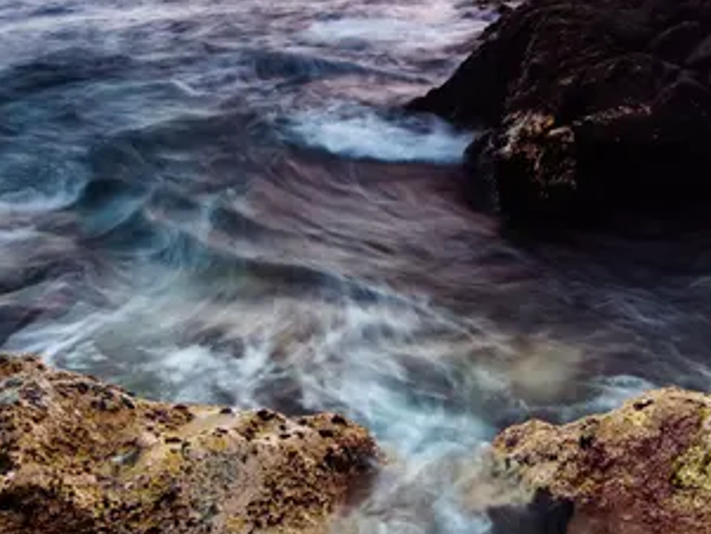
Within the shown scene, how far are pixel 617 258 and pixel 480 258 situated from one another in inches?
51.3

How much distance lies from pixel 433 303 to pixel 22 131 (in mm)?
7738

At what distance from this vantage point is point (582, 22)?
9890mm

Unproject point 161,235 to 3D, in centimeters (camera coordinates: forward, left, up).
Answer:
(934, 204, 34)

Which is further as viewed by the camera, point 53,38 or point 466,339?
point 53,38

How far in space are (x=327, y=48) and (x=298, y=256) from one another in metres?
8.80

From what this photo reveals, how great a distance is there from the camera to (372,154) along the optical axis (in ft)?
37.1

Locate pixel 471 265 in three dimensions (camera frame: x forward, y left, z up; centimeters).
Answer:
(828, -112, 1)

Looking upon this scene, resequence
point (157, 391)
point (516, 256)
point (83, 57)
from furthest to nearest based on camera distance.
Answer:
point (83, 57)
point (516, 256)
point (157, 391)

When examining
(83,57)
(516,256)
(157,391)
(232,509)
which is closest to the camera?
(232,509)

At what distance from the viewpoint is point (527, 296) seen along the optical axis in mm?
7633

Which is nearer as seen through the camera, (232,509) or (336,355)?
(232,509)

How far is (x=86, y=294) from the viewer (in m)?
8.12

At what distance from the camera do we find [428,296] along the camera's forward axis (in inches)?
311

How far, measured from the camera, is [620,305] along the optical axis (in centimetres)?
741

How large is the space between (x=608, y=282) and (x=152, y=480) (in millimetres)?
4989

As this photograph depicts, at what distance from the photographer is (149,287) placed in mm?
8248

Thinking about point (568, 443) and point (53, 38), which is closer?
point (568, 443)

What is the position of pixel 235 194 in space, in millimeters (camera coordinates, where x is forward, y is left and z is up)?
(10342, 1408, 851)

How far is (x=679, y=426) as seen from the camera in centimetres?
443

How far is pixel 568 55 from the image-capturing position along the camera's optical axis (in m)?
9.51

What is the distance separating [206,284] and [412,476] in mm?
3649

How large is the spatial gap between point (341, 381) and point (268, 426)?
2095mm
